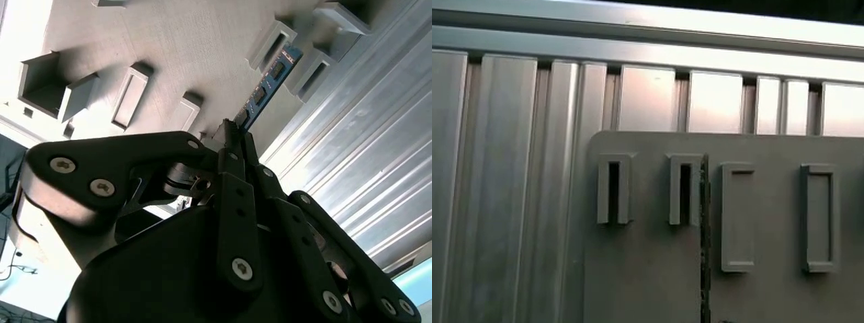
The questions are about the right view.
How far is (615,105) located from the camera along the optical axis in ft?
0.828

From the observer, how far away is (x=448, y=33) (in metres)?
0.251

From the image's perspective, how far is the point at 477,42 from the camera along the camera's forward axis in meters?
0.251

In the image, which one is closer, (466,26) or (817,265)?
(817,265)

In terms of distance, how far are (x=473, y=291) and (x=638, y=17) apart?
180 millimetres

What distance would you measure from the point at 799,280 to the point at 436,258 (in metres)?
0.201

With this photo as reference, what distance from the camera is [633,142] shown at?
0.242m

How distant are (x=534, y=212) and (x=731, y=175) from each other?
0.111 metres

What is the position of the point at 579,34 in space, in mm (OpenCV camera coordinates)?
(-40, -74, 256)

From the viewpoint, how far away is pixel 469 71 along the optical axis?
0.253 m

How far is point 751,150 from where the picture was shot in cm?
24.1

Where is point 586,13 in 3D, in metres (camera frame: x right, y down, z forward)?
(-0.035, -0.085, 0.252)

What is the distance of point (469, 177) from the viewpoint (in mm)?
247

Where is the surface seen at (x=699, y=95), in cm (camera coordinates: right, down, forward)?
(3.0, -3.8, 25.0)

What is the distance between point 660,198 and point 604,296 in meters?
0.061

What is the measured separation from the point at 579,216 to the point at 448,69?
111mm

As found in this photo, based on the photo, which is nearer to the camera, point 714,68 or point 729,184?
point 729,184

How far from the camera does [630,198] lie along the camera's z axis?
0.235 meters

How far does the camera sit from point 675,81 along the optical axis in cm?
25.4

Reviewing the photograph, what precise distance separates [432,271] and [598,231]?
0.093 m
